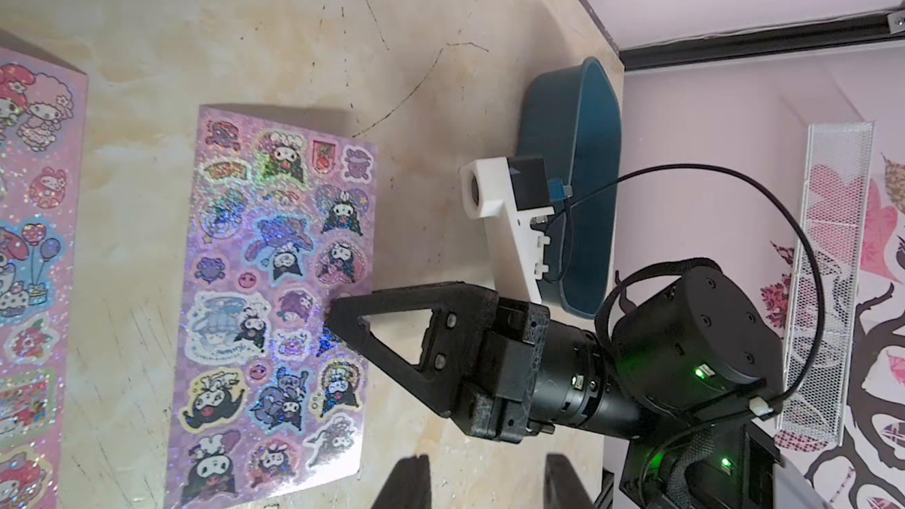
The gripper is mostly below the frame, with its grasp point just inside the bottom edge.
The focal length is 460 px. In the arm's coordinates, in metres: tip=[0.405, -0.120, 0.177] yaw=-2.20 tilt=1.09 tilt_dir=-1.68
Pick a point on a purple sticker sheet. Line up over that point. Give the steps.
Purple sticker sheet: at (278, 245)
Going straight down, the gripper lands at: (125, 364)
Error right in the picture ≈ 0.067 m
Error up in the picture ≈ 0.040 m
Picture right, in the arm's axes = (cos(yaw), sin(yaw)) = (cos(-2.20), sin(-2.20)) = (-0.589, -0.808)
Picture up, in the arm's axes = (-sin(yaw), cos(yaw)) = (0.808, -0.589)
Move = error right · picture right + error up · picture up = 0.067 · (-0.589, -0.808) + 0.040 · (0.808, -0.589) = (-0.007, -0.078) m
Goal = tip + move = (0.405, -0.120) + (-0.007, -0.078) = (0.398, -0.198) m
Distance to move = √((-0.007)² + (-0.078)²) = 0.078 m
Lined up already (within 0.02 m)? 0.078 ≥ 0.02, so no
